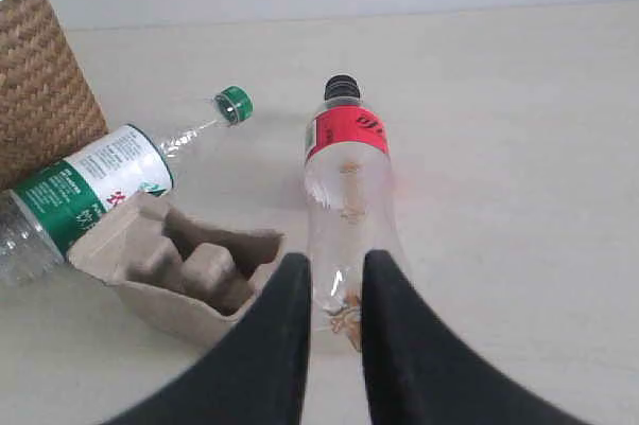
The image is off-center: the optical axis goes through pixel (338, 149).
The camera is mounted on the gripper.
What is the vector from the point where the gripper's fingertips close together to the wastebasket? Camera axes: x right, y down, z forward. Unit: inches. [-9.0, -3.4, 10.8]
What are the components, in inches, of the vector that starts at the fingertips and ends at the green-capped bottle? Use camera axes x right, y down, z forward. [-6.7, -0.3, 9.6]
